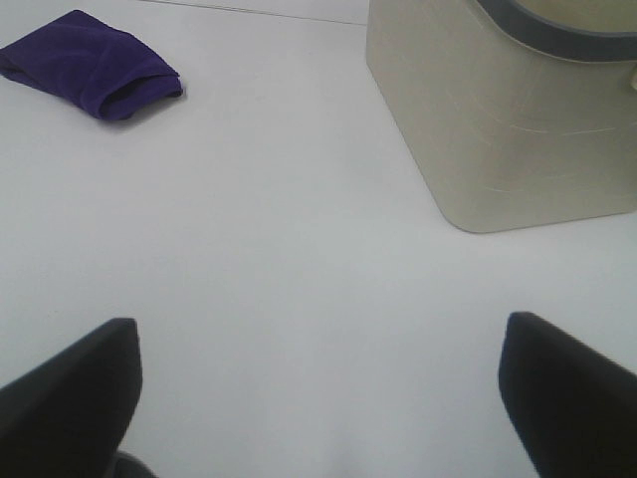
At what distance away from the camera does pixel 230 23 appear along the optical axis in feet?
2.136

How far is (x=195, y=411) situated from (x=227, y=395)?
0.91 inches

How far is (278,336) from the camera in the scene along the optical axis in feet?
1.248

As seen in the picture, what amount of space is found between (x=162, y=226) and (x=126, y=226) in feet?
0.099

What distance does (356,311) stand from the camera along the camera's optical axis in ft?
1.305

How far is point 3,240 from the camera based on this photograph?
420 millimetres

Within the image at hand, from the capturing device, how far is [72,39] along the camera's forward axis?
556 millimetres

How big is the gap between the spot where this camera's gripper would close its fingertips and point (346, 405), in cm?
25.1

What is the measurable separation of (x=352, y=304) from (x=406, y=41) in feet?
0.837

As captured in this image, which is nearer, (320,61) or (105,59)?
(105,59)

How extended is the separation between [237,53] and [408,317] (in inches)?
15.41

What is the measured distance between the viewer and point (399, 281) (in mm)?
418

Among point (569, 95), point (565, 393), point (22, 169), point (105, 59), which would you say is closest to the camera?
point (565, 393)

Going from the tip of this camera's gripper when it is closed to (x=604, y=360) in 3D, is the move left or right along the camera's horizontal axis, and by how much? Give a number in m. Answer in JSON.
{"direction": "right", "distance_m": 0.053}

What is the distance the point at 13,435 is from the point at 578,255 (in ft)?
1.529

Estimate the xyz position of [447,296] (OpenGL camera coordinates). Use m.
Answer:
(0.106, -0.061, -0.412)

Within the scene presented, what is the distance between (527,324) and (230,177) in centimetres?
39.9

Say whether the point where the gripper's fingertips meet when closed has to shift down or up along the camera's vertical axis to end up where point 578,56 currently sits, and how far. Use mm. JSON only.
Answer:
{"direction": "up", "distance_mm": 127}

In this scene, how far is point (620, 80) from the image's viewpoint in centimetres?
31.7

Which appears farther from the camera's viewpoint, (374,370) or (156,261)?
(156,261)

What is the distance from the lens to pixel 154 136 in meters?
0.508

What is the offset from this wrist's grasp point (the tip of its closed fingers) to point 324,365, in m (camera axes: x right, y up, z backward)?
(0.004, -0.075, -0.248)

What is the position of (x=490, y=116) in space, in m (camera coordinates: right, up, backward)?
(0.121, 0.075, -0.354)

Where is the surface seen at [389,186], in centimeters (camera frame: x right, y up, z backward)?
(6.9, 3.4, -48.6)

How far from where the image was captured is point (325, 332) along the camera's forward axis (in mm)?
385

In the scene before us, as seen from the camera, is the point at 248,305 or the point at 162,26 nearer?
the point at 248,305

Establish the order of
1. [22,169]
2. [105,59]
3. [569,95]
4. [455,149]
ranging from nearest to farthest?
[569,95] < [455,149] < [22,169] < [105,59]
